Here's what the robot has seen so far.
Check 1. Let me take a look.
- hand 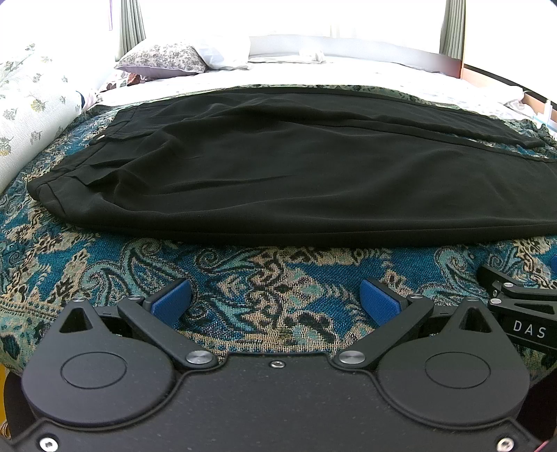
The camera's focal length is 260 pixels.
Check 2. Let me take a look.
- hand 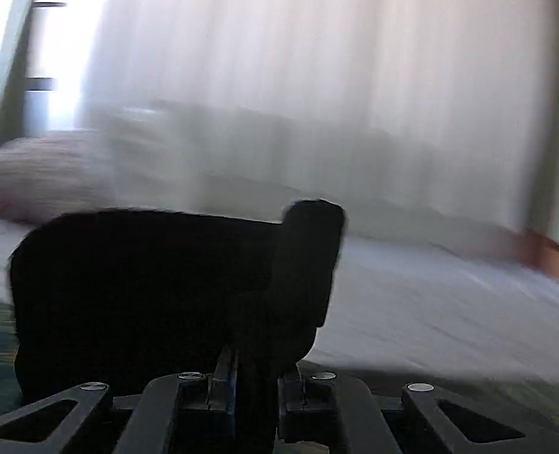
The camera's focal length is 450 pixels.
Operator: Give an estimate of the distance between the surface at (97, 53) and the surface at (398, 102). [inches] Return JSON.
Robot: {"estimate_in": 46.1}
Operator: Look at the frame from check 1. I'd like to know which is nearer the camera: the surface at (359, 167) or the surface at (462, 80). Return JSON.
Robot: {"estimate": "surface at (359, 167)"}
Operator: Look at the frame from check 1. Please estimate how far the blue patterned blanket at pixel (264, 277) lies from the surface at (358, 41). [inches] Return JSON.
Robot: {"estimate_in": 68.0}
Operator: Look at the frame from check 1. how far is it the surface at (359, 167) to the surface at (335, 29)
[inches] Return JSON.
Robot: {"estimate_in": 61.0}
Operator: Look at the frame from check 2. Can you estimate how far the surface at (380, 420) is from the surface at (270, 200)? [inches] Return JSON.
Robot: {"estimate_in": 61.8}
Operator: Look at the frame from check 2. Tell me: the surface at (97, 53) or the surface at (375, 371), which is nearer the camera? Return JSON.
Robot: {"estimate": "surface at (375, 371)"}
